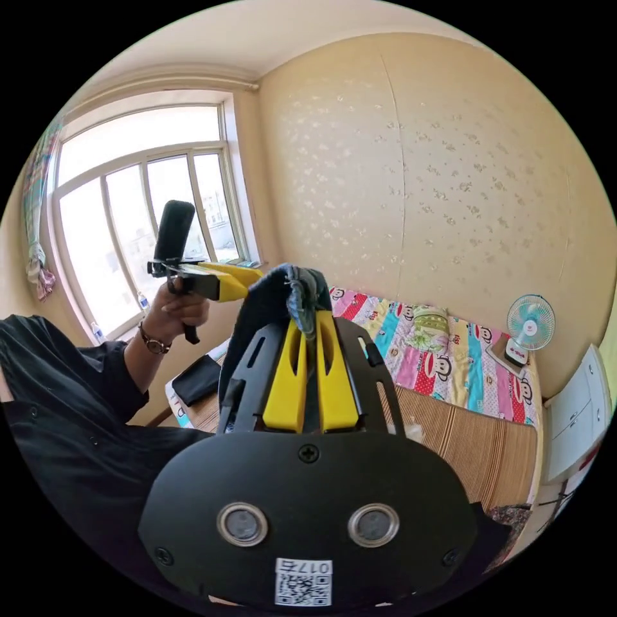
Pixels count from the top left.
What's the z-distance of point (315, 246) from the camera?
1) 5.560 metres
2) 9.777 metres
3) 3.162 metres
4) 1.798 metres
4
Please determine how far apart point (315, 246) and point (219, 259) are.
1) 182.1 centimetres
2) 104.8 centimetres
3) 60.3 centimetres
2
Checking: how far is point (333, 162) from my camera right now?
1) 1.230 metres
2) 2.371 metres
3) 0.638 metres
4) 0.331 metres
1
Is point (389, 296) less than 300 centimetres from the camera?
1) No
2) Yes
2
